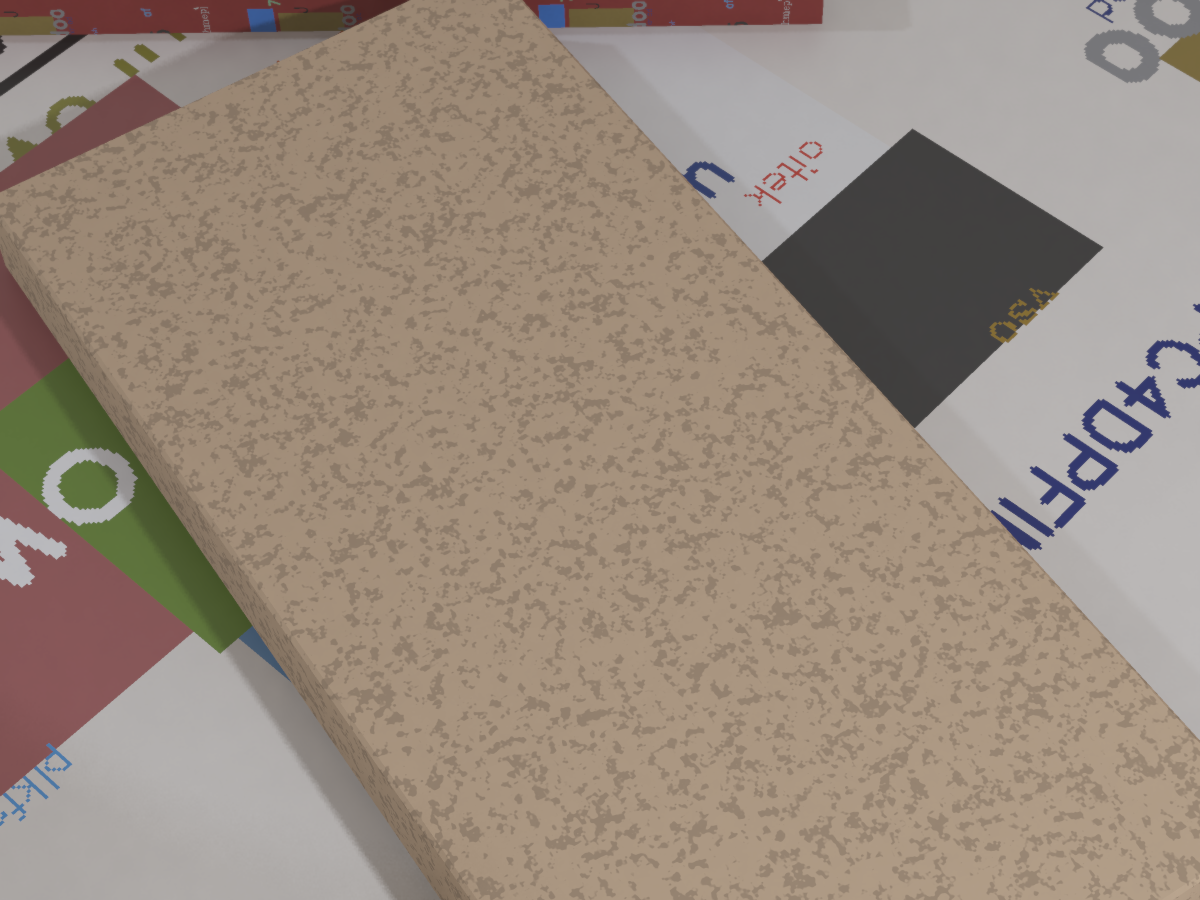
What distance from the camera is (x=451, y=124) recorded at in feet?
1.759

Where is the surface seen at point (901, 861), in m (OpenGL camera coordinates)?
(0.050, -0.068, -0.436)

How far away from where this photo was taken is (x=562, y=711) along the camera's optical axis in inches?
17.89

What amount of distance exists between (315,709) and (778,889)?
0.095 metres

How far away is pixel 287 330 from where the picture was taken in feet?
1.658

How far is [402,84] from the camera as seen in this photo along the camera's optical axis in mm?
543

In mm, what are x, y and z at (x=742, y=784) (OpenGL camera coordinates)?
(24, -56, -445)

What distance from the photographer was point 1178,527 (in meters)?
0.501

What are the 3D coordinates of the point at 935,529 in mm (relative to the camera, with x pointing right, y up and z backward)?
(60, -14, -475)

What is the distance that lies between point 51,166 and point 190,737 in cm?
14.6

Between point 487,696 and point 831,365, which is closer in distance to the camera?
point 487,696

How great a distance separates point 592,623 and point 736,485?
0.129 feet

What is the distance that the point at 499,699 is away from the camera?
17.96 inches

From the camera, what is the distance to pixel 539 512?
1.572 feet

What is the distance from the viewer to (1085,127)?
562mm

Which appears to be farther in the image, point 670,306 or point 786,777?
point 670,306

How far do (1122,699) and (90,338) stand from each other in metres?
0.205

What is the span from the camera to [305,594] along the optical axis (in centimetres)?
47.0

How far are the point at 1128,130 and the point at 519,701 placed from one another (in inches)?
7.81

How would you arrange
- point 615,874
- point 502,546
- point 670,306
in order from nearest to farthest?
point 615,874 < point 502,546 < point 670,306

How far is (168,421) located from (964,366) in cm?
15.7

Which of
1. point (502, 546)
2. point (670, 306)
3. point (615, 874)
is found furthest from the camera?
point (670, 306)

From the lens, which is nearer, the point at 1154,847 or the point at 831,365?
the point at 1154,847
